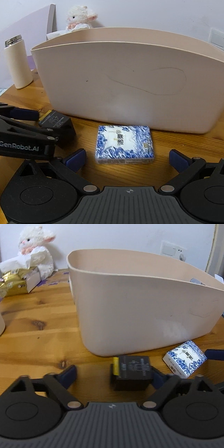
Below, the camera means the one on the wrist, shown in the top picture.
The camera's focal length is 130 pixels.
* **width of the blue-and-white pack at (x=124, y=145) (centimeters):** 6
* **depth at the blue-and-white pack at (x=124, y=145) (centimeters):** 13
